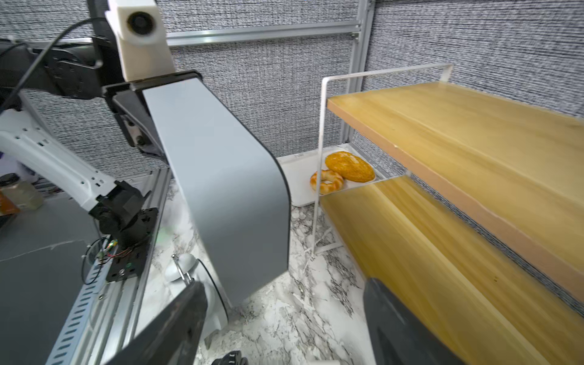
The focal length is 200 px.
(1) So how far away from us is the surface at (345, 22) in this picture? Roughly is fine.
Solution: 0.68 m
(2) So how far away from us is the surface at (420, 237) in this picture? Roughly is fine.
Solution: 0.31 m
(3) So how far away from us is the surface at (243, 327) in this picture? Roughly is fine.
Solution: 0.38 m
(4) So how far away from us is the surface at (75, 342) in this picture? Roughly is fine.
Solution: 0.37 m
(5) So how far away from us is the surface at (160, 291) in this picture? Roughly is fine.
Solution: 0.43 m
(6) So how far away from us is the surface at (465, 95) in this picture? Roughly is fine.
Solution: 0.27 m
